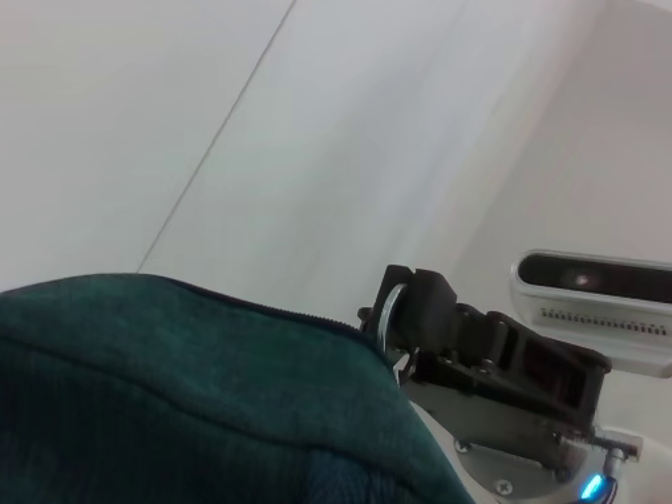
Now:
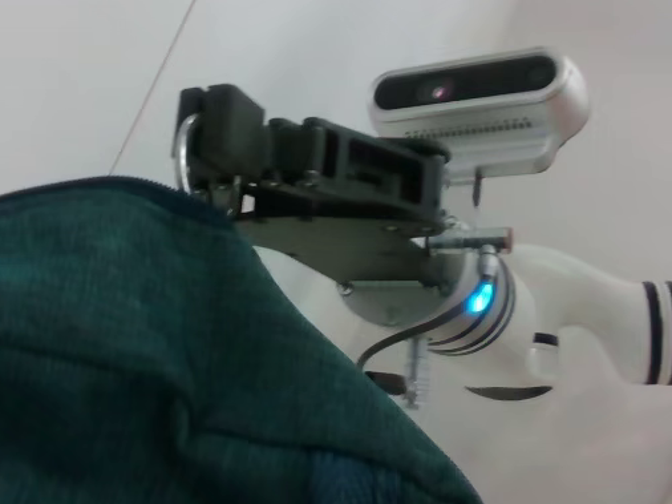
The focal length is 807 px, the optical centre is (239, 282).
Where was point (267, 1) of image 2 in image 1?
[330, 74]
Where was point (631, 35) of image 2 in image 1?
out of view
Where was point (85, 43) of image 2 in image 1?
[155, 110]
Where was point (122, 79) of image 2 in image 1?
[187, 144]
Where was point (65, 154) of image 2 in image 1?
[126, 215]
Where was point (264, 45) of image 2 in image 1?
[323, 115]
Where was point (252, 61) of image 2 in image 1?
[311, 130]
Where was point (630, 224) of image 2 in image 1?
out of view
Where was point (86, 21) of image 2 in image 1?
[159, 91]
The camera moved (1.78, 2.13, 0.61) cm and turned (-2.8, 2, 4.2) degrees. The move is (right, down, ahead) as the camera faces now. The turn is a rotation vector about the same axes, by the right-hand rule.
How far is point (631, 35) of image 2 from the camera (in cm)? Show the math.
In image 1: out of view, so can't triangulate
Estimated depth ≈ 170.1 cm
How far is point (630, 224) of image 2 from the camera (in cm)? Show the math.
In image 1: out of view, so can't triangulate
Estimated depth ≈ 163.5 cm
